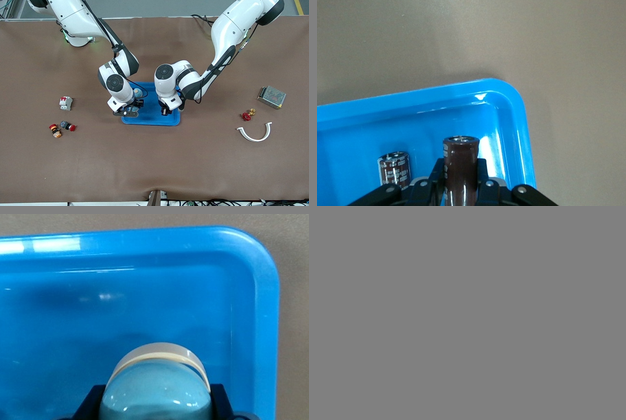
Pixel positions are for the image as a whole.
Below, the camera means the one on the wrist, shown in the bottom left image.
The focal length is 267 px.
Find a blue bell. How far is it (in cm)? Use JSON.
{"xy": [156, 408], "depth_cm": 11.5}
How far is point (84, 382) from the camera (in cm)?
20.4
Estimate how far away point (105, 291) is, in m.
0.189
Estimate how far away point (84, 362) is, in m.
0.201
